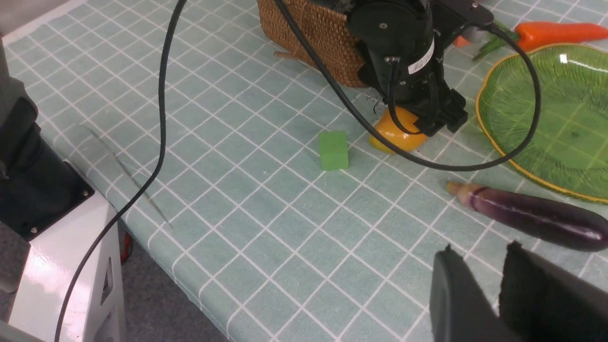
How far does the spot at pixel 150,70 lie from the point of view of this shot? Measure in centimetres.
Maybe 69.1 centimeters.
I'd like the distance from the camera to the spot at pixel 99,93. Measure in centimetres.
Its depth is about 66.8 centimeters.
Let me know the depth of the spot at pixel 238,319. Measure in centimetres.
The camera is 44.1 centimeters from the spot at pixel 238,319.
Looking at this photo, is the spot at pixel 108,323 farther from the camera than the spot at pixel 425,255?
Yes
closest to cam between the spot at pixel 367,103 and the spot at pixel 257,234?
That would be the spot at pixel 257,234.
